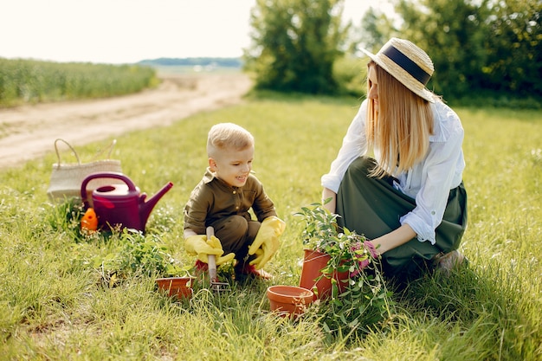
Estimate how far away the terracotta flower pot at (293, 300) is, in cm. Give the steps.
Edge pixels: (266, 294), (313, 300)
Real size ≈ 24.7 cm
Apparent size = √((313 − 266)² + (300 − 294)²) = 47 px
Focal length ≈ 470 px
Depth = focal length × real size ÷ apparent size = 470 × 24.7 ÷ 47 = 247.0 cm
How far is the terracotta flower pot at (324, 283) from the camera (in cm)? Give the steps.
Edge pixels: (316, 251), (316, 299)
Real size ≈ 26.4 cm
Apparent size = 299 − 251 = 48 px
Depth = focal length × real size ÷ apparent size = 470 × 26.4 ÷ 48 = 258.5 cm
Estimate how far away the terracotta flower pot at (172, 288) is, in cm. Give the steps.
Edge pixels: (155, 282), (192, 282)
Real size ≈ 21.3 cm
Apparent size = 192 − 155 = 37 px
Depth = focal length × real size ÷ apparent size = 470 × 21.3 ÷ 37 = 270.6 cm
